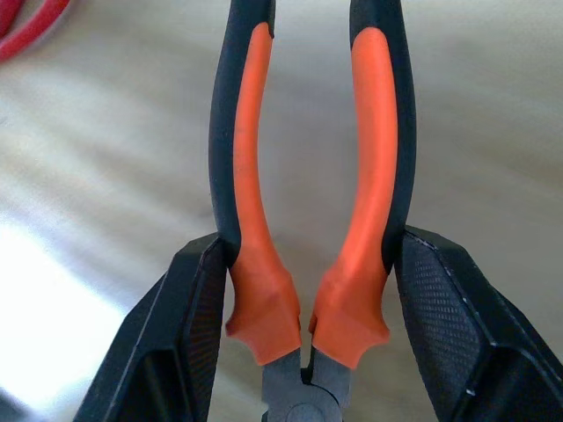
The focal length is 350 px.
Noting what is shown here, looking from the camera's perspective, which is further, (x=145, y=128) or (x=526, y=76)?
(x=145, y=128)

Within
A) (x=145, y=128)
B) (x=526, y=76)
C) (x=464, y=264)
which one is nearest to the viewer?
(x=464, y=264)

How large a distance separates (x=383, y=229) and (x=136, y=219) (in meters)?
0.105

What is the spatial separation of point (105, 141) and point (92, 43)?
58 mm

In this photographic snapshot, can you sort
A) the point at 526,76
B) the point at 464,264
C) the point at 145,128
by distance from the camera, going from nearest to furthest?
1. the point at 464,264
2. the point at 526,76
3. the point at 145,128

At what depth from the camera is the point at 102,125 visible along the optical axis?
0.163m

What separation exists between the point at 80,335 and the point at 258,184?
105mm

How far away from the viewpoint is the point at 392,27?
0.270 ft

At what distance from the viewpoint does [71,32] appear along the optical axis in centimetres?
18.1

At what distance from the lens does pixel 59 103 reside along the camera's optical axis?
0.172 meters

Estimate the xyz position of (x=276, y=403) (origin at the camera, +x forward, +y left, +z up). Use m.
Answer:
(0.088, -0.001, -0.051)

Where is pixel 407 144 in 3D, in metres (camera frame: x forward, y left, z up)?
(0.082, -0.032, 0.015)

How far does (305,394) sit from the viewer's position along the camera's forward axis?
0.087m

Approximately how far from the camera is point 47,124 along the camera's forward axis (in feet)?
0.559

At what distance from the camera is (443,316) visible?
67mm

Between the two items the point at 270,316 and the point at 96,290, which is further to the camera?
the point at 96,290

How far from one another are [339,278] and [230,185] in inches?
1.37

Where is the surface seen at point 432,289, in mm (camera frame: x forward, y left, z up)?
(72, -33, -17)

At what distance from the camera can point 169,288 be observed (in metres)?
0.068

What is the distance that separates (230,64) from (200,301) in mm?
57

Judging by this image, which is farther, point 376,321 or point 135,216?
point 135,216

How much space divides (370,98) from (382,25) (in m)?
0.017

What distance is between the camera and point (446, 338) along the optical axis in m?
0.067
